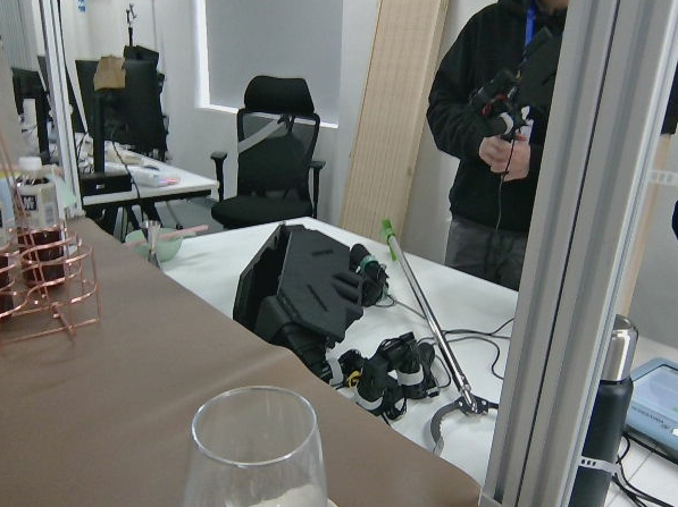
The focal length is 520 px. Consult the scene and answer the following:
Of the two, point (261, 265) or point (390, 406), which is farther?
point (261, 265)

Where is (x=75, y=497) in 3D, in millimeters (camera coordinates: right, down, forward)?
(-234, 217, 468)

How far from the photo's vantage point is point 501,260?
55.40 inches

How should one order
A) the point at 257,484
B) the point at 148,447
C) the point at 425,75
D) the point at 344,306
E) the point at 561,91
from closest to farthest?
the point at 257,484
the point at 561,91
the point at 148,447
the point at 344,306
the point at 425,75

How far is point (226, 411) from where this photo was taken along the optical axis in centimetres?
28.8

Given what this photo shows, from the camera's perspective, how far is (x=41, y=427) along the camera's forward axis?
0.555 meters

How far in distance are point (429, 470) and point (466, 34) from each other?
3.651 feet

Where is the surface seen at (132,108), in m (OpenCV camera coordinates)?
(-0.780, -0.549, 2.004)

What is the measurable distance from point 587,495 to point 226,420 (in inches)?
18.12

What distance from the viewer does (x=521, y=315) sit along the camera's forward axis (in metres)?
0.393

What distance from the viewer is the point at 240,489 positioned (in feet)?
0.800

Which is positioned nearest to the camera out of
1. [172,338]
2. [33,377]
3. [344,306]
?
[33,377]

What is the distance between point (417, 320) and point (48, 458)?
704 mm

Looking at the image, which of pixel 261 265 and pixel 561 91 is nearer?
pixel 561 91

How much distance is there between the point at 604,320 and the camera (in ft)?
1.167

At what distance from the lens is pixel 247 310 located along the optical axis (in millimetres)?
828

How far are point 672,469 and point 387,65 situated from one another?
2387 mm

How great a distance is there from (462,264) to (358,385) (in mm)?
840

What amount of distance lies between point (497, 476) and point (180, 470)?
0.295 metres

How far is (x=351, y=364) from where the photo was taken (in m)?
0.825

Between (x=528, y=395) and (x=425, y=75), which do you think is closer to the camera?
(x=528, y=395)

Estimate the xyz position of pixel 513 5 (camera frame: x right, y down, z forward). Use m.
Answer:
(0.405, -0.576, 1.212)

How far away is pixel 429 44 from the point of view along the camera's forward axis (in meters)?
2.524
